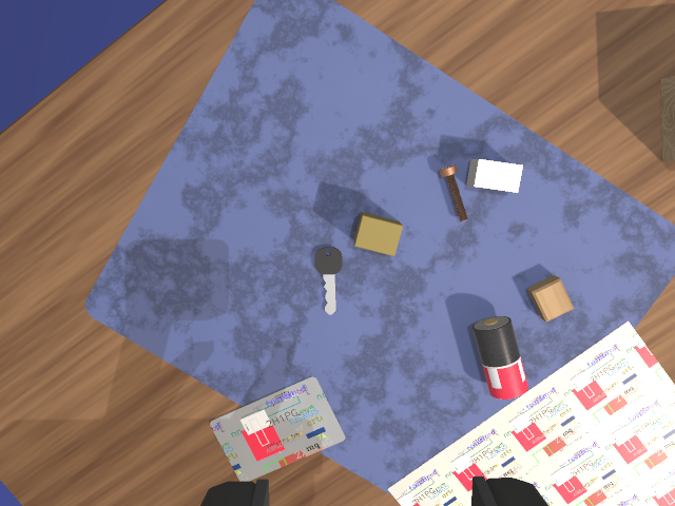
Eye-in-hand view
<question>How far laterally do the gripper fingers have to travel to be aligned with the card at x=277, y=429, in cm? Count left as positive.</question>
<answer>+4.6</answer>
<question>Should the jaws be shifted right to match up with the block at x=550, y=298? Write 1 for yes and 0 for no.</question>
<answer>1</answer>
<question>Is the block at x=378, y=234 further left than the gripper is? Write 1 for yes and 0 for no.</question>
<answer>0</answer>
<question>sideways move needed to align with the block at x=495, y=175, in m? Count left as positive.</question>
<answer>-0.097</answer>
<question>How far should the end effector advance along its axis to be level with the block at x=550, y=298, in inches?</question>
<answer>10.8</answer>
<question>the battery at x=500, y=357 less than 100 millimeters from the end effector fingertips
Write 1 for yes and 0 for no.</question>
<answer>0</answer>
